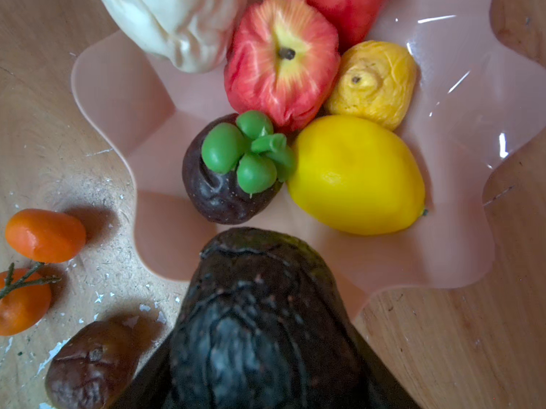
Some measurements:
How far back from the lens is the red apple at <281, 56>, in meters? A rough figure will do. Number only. 0.13
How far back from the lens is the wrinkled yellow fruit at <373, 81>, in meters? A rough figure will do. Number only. 0.14
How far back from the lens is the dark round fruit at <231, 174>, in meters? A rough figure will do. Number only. 0.13
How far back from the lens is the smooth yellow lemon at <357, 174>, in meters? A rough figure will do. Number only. 0.13
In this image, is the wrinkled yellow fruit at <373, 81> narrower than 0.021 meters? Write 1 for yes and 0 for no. 0
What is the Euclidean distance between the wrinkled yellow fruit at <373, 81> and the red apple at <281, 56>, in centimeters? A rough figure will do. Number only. 5
